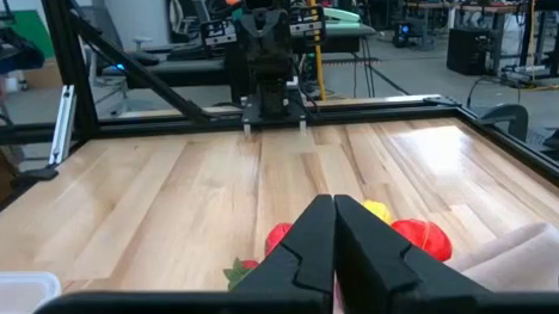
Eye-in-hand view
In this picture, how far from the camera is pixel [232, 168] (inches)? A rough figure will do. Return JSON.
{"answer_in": 24}
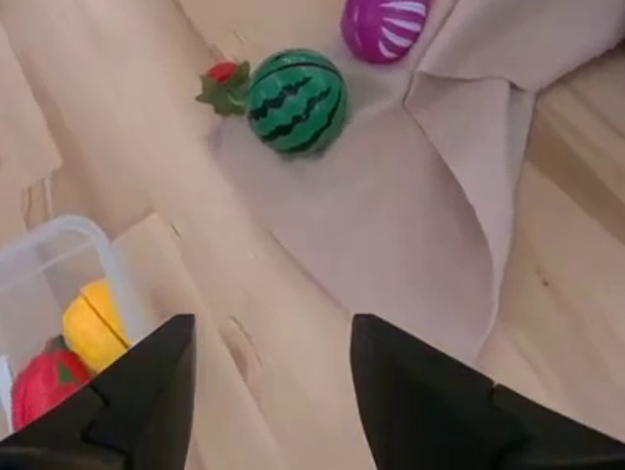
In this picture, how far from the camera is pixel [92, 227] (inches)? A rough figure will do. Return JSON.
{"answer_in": 11}
